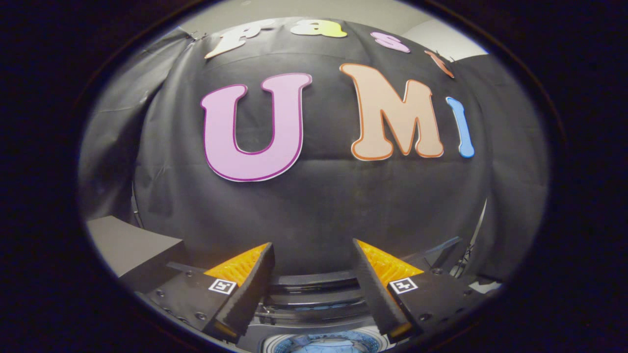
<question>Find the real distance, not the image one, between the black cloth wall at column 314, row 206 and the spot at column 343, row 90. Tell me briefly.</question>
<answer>32 cm</answer>
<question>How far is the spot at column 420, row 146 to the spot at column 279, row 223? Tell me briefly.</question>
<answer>Best guess: 43 cm.</answer>
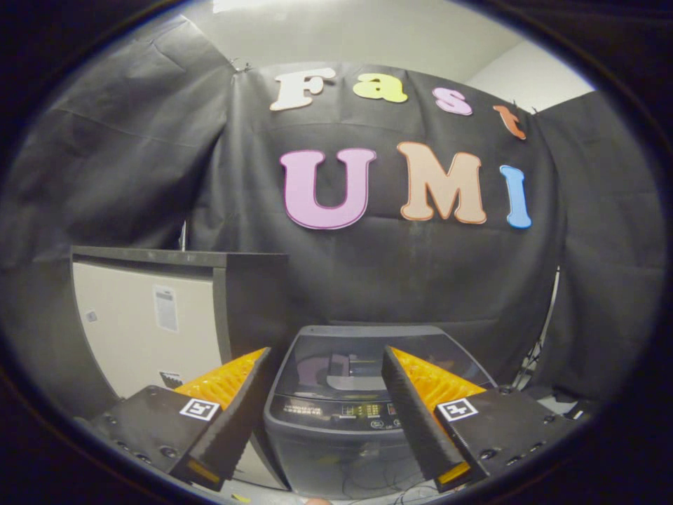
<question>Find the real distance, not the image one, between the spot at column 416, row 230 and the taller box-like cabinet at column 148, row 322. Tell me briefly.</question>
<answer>66 cm</answer>
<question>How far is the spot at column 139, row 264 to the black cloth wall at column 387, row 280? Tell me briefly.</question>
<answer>Best guess: 60 cm.</answer>
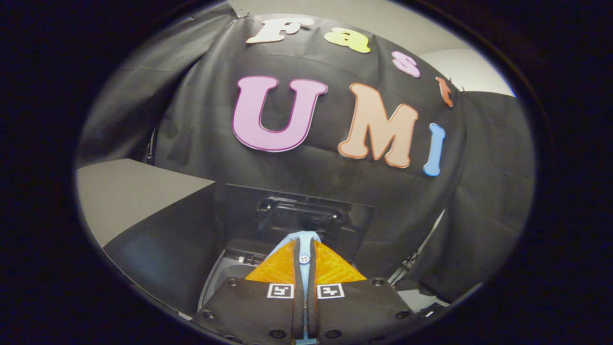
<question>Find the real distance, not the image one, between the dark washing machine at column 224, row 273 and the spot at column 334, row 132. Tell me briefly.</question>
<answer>57 cm</answer>
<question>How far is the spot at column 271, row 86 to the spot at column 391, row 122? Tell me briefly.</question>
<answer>Best guess: 44 cm.</answer>
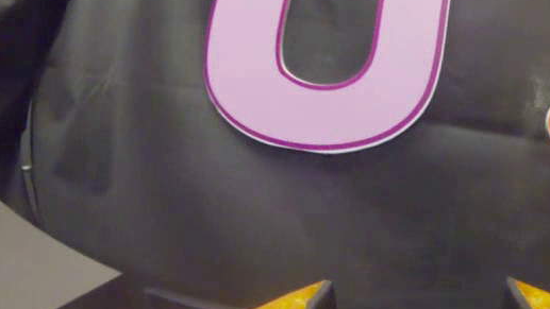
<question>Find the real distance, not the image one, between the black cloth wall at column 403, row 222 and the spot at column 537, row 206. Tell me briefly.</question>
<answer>13 cm</answer>
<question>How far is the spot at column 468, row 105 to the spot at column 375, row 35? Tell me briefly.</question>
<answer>Best guess: 12 cm.</answer>
